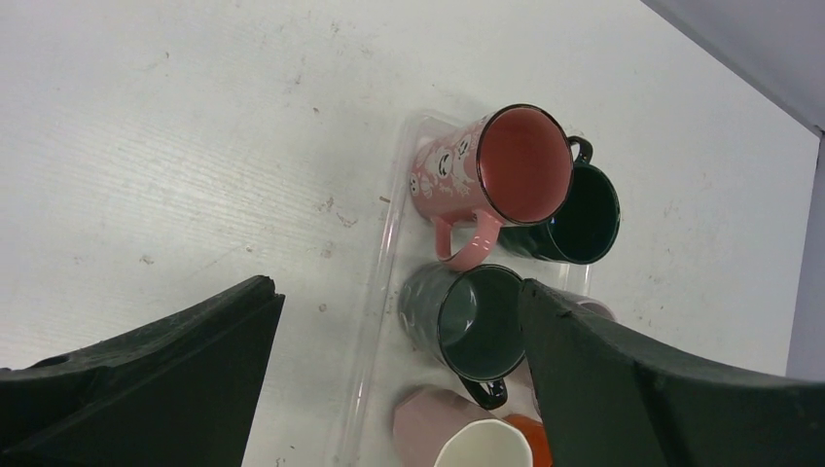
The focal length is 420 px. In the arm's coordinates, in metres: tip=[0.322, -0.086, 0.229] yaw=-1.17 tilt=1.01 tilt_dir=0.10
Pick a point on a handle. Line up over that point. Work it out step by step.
Handle: pixel (471, 255)
Going straight down, the gripper lands at: (292, 270)
Offset right in the image ≈ 0.106 m
Offset up in the image ≈ 0.014 m
Image right, in the arm's axes = (cos(yaw), sin(yaw)) = (cos(-1.17), sin(-1.17)) = (0.390, -0.921)
Image up, in the arm's axes = (-sin(yaw), cos(yaw)) = (0.921, 0.390)
Move = offset right × image right + offset up × image up = 0.106 × (0.390, -0.921) + 0.014 × (0.921, 0.390) = (0.054, -0.092) m
Goal = tip + move = (0.322, -0.086) + (0.054, -0.092) = (0.376, -0.178) m
Distance to move = √(0.054² + (-0.092)²) = 0.107 m
Lined up before the move (within 0.02 m)? 0.107 ≥ 0.02, so no
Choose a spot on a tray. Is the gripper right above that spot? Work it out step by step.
Tray: pixel (396, 367)
Going straight down, the gripper lands at: (292, 270)
Offset right in the image ≈ 0.096 m
Offset up in the image ≈ -0.087 m
Image right, in the arm's axes = (cos(yaw), sin(yaw)) = (cos(-1.17), sin(-1.17)) = (0.390, -0.921)
Image up, in the arm's axes = (-sin(yaw), cos(yaw)) = (0.921, 0.390)
Move = offset right × image right + offset up × image up = 0.096 × (0.390, -0.921) + (-0.087) × (0.921, 0.390) = (-0.043, -0.122) m
Goal = tip + move = (0.322, -0.086) + (-0.043, -0.122) = (0.279, -0.208) m
Distance to move = √((-0.043)² + (-0.122)²) = 0.129 m
Lined up (within 0.02 m)? 0.129 ≥ 0.02, so no
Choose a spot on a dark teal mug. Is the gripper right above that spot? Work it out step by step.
Dark teal mug: pixel (468, 304)
Going straight down, the gripper lands at: (292, 270)
Offset right in the image ≈ 0.162 m
Offset up in the image ≈ -0.031 m
Image right, in the arm's axes = (cos(yaw), sin(yaw)) = (cos(-1.17), sin(-1.17)) = (0.390, -0.921)
Image up, in the arm's axes = (-sin(yaw), cos(yaw)) = (0.921, 0.390)
Move = offset right × image right + offset up × image up = 0.162 × (0.390, -0.921) + (-0.031) × (0.921, 0.390) = (0.035, -0.161) m
Goal = tip + move = (0.322, -0.086) + (0.035, -0.161) = (0.357, -0.247) m
Distance to move = √(0.035² + (-0.161)²) = 0.165 m
Lined up (within 0.02 m)? 0.165 ≥ 0.02, so no
